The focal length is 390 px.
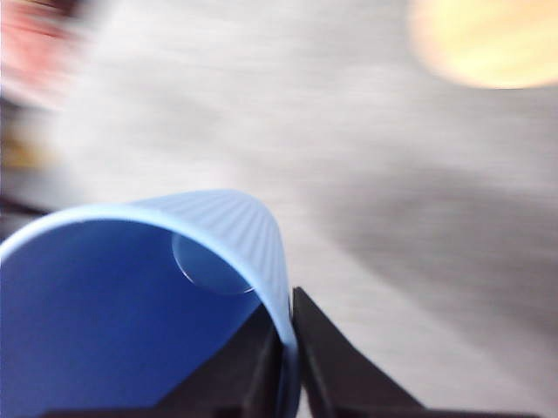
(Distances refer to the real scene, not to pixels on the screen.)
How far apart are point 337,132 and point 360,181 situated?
0.183 feet

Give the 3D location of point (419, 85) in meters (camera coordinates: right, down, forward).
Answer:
(0.106, -0.097, 0.315)

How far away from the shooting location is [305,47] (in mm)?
408

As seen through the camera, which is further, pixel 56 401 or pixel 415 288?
pixel 415 288

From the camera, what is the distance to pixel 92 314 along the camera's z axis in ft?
0.446

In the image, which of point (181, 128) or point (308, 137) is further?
point (181, 128)

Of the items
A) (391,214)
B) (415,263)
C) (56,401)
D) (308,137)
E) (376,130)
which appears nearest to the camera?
(56,401)

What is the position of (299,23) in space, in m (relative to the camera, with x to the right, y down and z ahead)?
(0.014, -0.198, 0.425)

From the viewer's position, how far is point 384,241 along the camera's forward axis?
290 mm

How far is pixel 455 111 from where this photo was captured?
11.45 inches

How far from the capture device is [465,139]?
28.0 centimetres

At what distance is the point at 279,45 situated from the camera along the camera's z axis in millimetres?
433

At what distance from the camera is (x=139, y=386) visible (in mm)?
137

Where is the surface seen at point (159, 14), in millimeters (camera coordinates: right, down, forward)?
(-202, -307, 628)

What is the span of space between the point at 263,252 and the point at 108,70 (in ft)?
2.103

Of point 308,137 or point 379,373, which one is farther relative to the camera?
point 308,137

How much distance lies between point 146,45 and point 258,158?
0.357 meters

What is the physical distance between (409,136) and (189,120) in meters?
0.289

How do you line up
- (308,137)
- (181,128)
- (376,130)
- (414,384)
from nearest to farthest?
1. (414,384)
2. (376,130)
3. (308,137)
4. (181,128)

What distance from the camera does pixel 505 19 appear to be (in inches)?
10.83

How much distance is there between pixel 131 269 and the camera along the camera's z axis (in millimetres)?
158

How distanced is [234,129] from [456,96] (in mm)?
230
